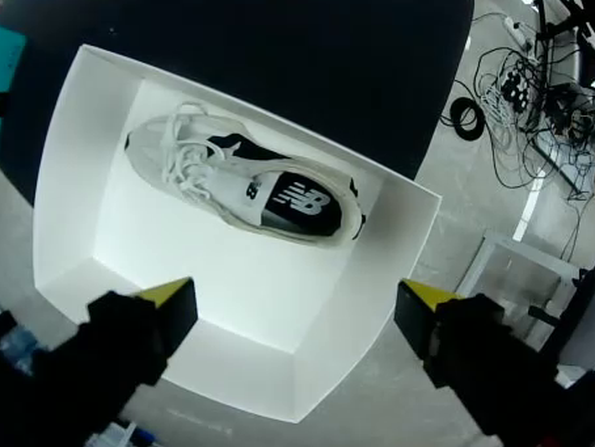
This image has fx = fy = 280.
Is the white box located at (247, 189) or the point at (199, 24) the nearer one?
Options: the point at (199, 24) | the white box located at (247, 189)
the white box located at (247, 189)
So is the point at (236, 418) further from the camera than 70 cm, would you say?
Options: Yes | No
Yes
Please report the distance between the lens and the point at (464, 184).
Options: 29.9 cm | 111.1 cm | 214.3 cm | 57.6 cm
111.1 cm
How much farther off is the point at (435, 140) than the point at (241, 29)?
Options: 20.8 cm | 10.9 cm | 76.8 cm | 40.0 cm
76.8 cm
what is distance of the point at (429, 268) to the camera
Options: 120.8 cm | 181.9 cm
120.8 cm
